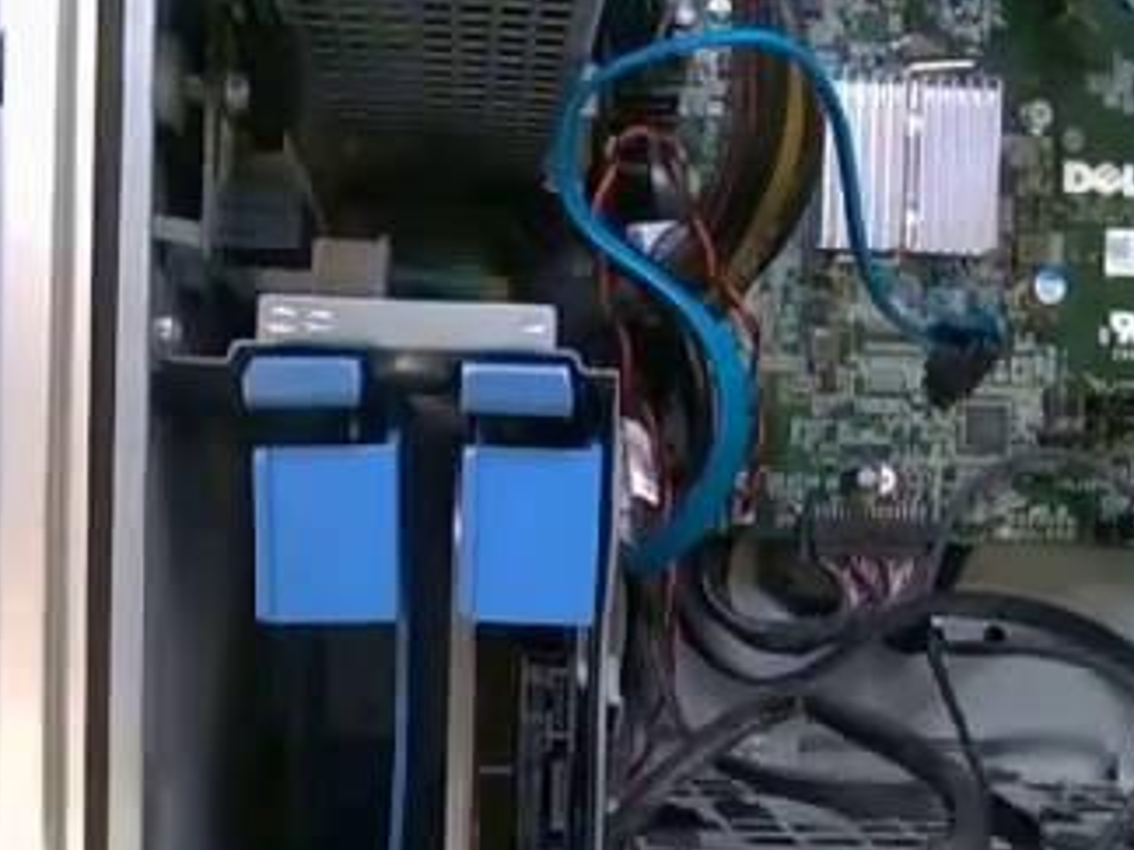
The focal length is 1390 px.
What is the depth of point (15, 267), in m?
0.351
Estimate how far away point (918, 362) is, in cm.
34.6
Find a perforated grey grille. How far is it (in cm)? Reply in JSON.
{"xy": [432, 40], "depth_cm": 23.4}
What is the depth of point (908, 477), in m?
0.348
